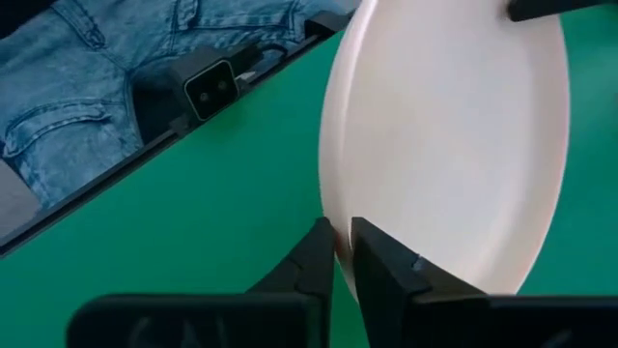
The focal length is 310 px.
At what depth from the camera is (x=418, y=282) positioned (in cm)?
6.3

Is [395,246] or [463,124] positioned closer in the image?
[395,246]

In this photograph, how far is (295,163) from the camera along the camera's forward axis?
249 mm

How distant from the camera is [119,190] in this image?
23.5 cm

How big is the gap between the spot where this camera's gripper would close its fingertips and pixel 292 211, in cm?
12.4

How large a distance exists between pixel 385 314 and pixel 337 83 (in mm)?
69

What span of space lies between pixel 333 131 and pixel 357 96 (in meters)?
0.028

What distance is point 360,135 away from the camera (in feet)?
0.402

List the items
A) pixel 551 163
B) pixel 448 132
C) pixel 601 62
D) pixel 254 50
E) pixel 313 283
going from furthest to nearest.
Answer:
pixel 601 62, pixel 254 50, pixel 551 163, pixel 448 132, pixel 313 283

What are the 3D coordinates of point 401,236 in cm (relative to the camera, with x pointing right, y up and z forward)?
(3.9, -2.7, 13.8)

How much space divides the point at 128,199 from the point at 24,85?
45.8 centimetres

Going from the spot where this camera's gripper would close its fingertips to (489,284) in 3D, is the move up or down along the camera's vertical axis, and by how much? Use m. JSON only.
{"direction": "down", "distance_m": 0.040}

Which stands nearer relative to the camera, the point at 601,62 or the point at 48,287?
the point at 48,287

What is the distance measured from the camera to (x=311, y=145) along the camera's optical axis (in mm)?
257

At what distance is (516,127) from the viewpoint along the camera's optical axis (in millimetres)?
190

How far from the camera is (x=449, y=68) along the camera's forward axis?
151 mm

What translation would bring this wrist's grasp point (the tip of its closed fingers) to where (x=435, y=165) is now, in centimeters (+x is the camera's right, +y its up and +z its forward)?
(5.0, 2.3, 4.4)

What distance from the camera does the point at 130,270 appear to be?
8.20 inches

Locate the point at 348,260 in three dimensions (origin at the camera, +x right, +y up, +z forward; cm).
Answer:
(1.1, -2.7, 9.9)

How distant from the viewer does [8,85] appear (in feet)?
1.655

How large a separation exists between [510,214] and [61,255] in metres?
0.291

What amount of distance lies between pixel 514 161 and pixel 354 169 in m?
0.128

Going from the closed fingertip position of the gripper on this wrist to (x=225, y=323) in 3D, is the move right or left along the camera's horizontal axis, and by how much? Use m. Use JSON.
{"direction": "left", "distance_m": 0.020}

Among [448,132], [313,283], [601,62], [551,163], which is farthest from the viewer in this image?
[601,62]

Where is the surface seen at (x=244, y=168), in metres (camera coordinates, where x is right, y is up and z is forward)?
(-0.052, 0.005, 0.246)

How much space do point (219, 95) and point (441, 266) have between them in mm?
206

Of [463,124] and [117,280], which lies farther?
[117,280]
